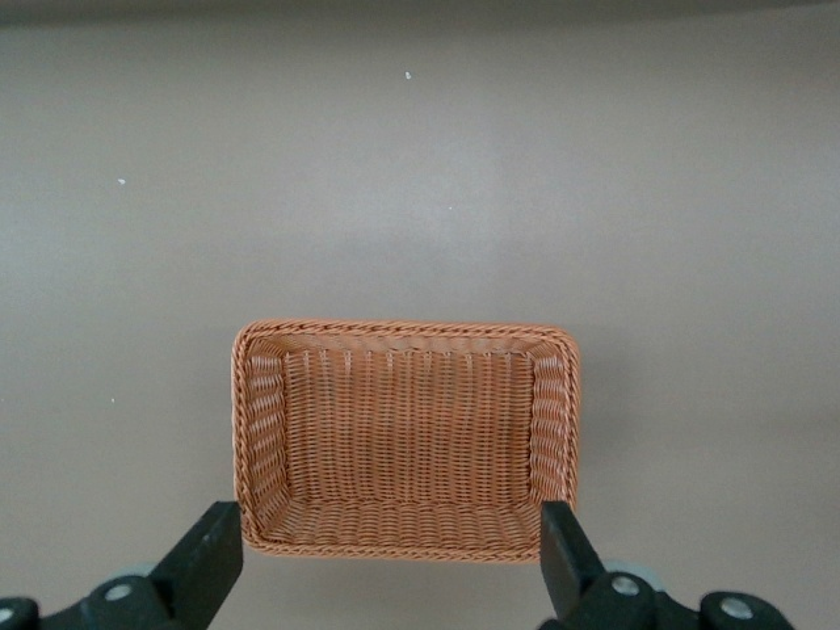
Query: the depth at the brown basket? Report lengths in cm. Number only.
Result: 56.1
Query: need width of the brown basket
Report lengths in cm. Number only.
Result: 23.8
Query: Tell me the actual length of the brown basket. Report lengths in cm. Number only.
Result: 34.1
